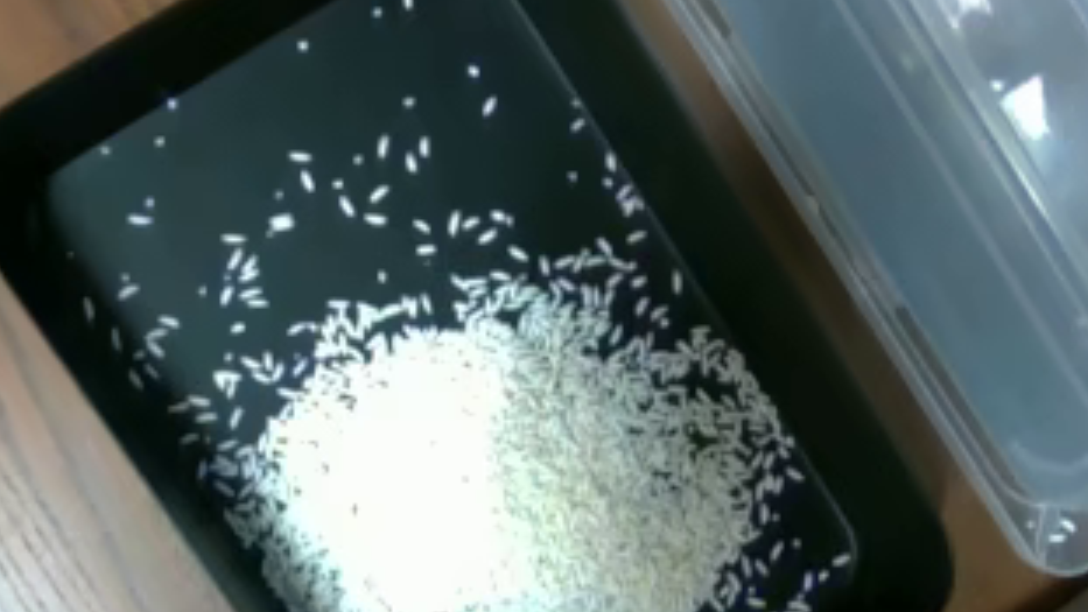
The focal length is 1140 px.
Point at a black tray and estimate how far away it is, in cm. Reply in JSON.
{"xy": [96, 148], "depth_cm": 33.7}
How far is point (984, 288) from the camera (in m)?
0.322
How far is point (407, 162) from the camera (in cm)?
35.1
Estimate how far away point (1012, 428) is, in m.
0.356
